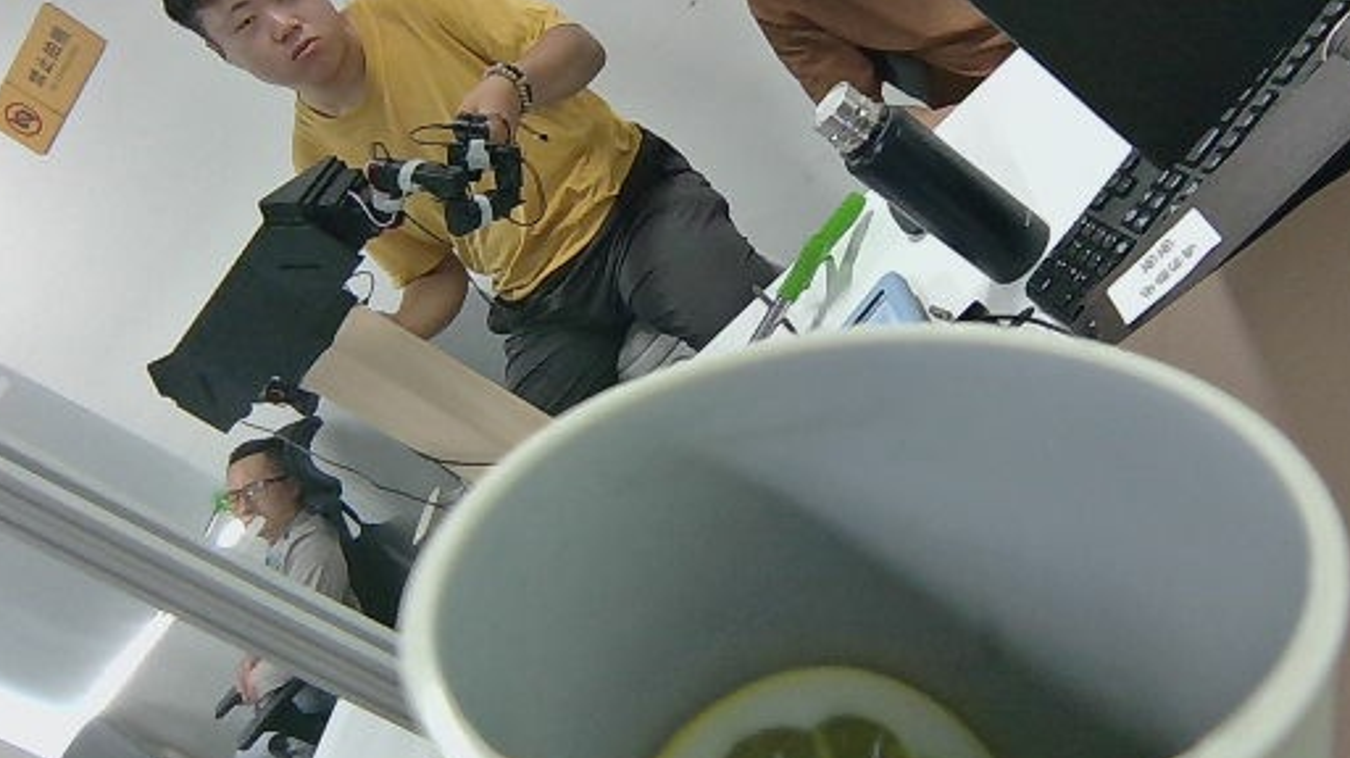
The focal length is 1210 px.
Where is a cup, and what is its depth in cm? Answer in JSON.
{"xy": [1038, 527], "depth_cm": 16.1}
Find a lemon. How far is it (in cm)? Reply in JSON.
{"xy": [814, 756], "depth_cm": 15.6}
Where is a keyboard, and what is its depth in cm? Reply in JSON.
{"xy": [1135, 203], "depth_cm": 95.0}
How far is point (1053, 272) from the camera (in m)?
0.996
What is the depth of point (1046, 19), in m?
0.663
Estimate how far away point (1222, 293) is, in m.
0.663
